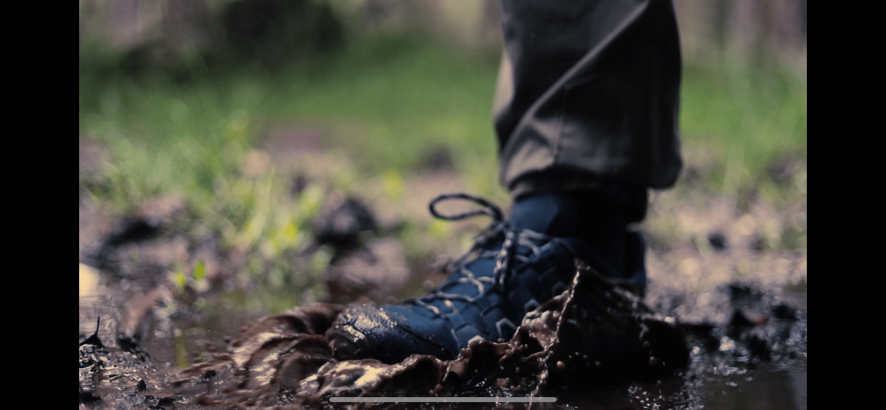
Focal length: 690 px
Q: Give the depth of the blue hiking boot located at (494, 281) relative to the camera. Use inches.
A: 25 inches
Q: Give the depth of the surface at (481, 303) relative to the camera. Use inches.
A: 25 inches
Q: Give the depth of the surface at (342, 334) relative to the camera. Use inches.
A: 23 inches
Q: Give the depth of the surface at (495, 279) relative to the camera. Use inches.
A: 25 inches
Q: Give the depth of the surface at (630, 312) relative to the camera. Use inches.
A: 24 inches
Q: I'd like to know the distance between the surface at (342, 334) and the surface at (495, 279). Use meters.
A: 0.15 meters
